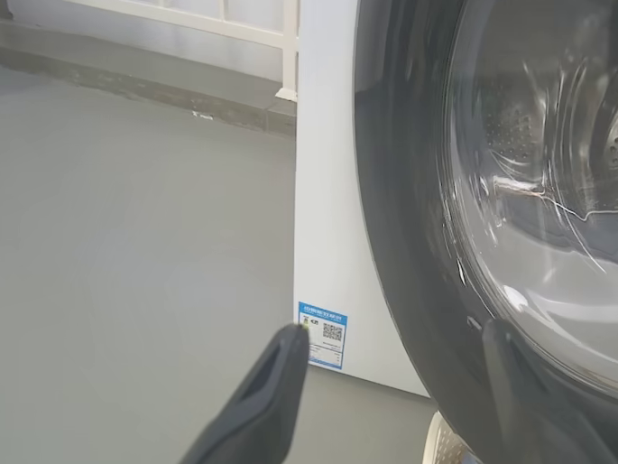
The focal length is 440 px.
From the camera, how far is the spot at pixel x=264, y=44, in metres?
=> 1.222m.
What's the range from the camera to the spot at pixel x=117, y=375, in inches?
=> 25.2in.
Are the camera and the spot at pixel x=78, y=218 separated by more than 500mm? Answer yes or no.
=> Yes.
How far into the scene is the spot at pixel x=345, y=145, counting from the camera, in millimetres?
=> 427mm.
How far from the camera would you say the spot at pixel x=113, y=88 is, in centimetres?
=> 135.2cm.
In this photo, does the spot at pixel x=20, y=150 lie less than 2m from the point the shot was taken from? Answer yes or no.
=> Yes.
